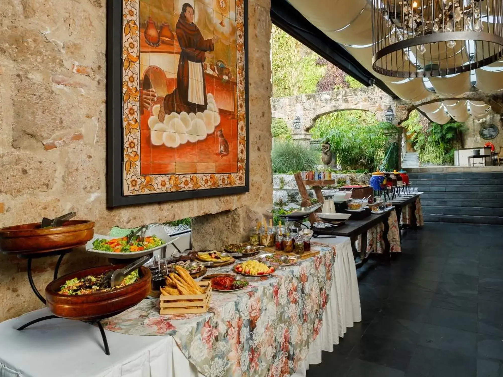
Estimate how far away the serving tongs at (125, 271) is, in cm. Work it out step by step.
Endpoints: (103, 282), (151, 256)
Physical size ≈ 19.0 cm
Size in the image = √((151 - 103)² + (282 - 256)²) = 55 px
Focal length ≈ 330 px
Depth = focal length × physical size / size in the image = 330 × 19.0 / 55 = 114.0 cm
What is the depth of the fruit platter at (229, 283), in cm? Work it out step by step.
Endpoints: (210, 282), (248, 282)
Physical size ≈ 18.3 cm
Size in the image = 248 - 210 = 38 px
Depth = focal length × physical size / size in the image = 330 × 18.3 / 38 = 158.9 cm
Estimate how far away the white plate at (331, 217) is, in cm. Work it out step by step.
Endpoints: (316, 214), (350, 215)
Physical size ≈ 32.4 cm
Size in the image = √((350 - 316)² + (215 - 214)²) = 34 px
Depth = focal length × physical size / size in the image = 330 × 32.4 / 34 = 314.5 cm
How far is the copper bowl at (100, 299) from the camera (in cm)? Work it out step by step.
Endpoints: (46, 304), (151, 282)
Physical size ≈ 33.0 cm
Size in the image = √((151 - 46)² + (304 - 282)²) = 107 px
Depth = focal length × physical size / size in the image = 330 × 33.0 / 107 = 101.8 cm
